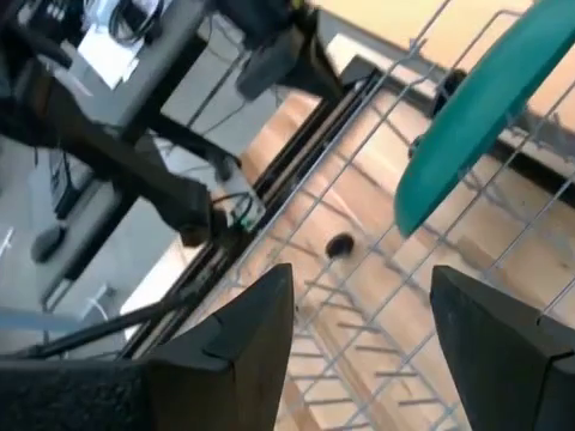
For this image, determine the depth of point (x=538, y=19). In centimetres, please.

20.3 cm.

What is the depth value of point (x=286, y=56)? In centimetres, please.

29.8 cm.

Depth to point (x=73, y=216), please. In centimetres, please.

100.4 cm.

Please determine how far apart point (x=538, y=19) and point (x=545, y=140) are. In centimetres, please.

26.1 cm.

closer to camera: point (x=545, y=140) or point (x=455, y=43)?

Point (x=545, y=140).

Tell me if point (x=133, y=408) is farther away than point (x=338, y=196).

No.

